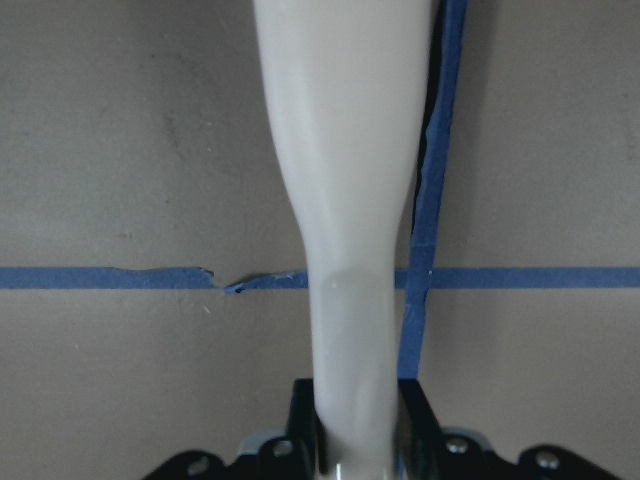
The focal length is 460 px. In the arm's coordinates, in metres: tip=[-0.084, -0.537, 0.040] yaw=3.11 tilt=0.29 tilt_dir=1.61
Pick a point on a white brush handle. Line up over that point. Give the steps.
White brush handle: at (345, 60)
Spot straight below the gripper: (347, 337)
Offset right in the image ≈ -0.005 m
Offset up in the image ≈ 0.113 m
Image right, in the arm's axes = (cos(yaw), sin(yaw)) = (cos(3.11), sin(3.11)) = (-1.000, 0.032)
Image up, in the arm's axes = (-sin(yaw), cos(yaw)) = (-0.032, -1.000)
Move = offset right × image right + offset up × image up = -0.005 × (-1.000, 0.032) + 0.113 × (-0.032, -1.000) = (0.001, -0.113) m
Goal = tip + move = (-0.084, -0.537) + (0.001, -0.113) = (-0.083, -0.650) m
Length of the move = √(0.001² + (-0.113)²) = 0.113 m
Lined up before the move (within 0.02 m)? 0.113 ≥ 0.02, so no
